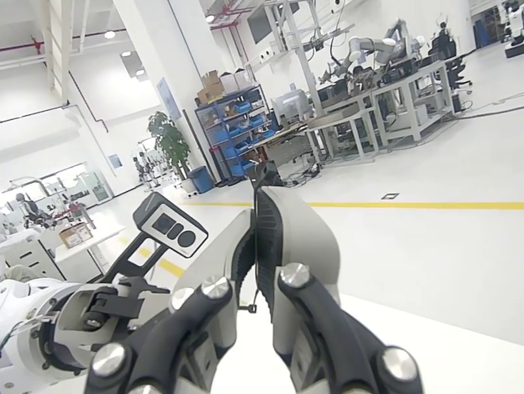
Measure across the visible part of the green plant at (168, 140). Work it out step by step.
Physical size ≈ 124.5 cm
Endpoints: (151, 116), (189, 169)
Apparent size = √((189 - 151)² + (169 - 116)²) = 65 px
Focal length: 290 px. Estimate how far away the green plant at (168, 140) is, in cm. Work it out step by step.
Depth = focal length × physical size / apparent size = 290 × 124.5 / 65 = 555.5 cm
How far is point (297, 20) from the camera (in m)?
4.575
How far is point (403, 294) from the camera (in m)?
1.508
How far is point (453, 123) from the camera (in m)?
3.841
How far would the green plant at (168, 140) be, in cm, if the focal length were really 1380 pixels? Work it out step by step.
Depth = focal length × physical size / apparent size = 1380 × 124.5 / 65 = 2643.2 cm
